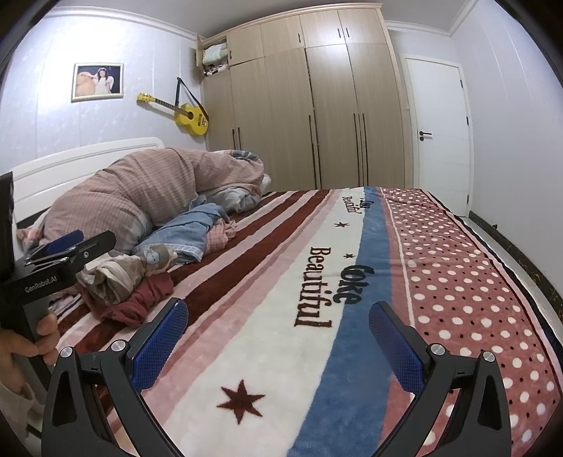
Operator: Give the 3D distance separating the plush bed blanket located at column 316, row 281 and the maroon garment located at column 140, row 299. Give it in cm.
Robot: 33.7
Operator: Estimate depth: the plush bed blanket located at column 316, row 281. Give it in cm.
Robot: 40.7
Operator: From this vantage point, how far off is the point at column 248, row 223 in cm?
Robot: 85.6
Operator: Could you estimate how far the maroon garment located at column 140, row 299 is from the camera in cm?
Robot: 33.0
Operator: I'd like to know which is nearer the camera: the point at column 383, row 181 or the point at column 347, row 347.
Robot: point at column 347, row 347
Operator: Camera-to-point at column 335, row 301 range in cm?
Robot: 34.2
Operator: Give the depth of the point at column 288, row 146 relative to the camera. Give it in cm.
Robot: 200.0
